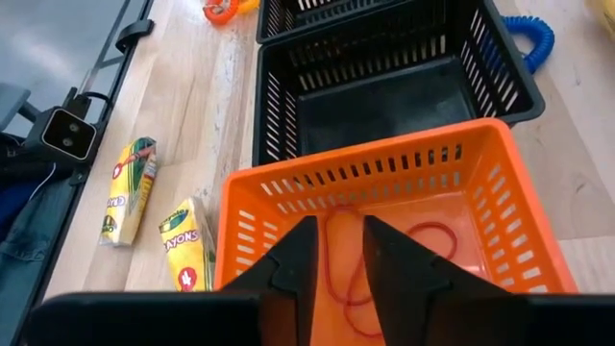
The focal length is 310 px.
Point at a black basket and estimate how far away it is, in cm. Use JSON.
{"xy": [413, 68], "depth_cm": 24.6}
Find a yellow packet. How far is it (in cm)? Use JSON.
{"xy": [135, 167], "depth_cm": 26.9}
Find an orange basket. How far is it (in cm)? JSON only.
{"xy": [443, 174], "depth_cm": 18.0}
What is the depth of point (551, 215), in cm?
17.2
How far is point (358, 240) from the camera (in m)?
0.199
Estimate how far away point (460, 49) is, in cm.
22.5
